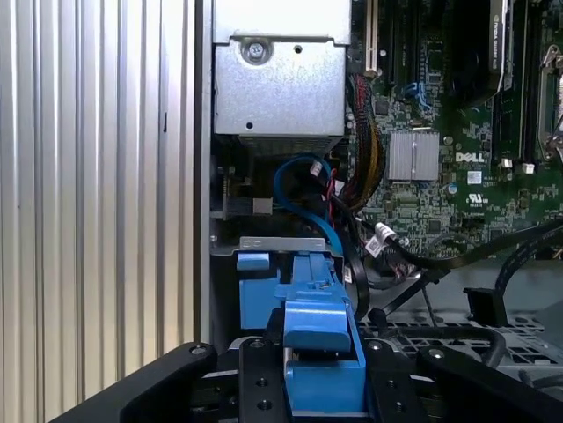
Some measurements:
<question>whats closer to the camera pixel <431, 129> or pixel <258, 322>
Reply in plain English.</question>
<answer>Comparing how far pixel <431, 129> and pixel <258, 322> are from the camera, the nearer is pixel <258, 322>.</answer>
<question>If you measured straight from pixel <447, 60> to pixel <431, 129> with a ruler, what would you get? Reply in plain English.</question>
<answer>In the real scene, pixel <447, 60> and pixel <431, 129> are separated by 6.2 centimeters, point to point.</answer>
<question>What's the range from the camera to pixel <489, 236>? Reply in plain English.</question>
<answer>From the lens, pixel <489, 236> is about 31.6 centimeters away.</answer>
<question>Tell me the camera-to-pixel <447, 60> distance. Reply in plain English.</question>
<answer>Pixel <447, 60> sits 30.5 centimeters from the camera.</answer>
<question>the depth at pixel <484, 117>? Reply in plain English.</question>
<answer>Pixel <484, 117> is at a depth of 30.9 centimeters.</answer>
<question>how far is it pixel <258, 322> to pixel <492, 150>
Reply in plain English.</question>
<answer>In the real scene, pixel <258, 322> and pixel <492, 150> are separated by 26.6 centimeters, point to point.</answer>
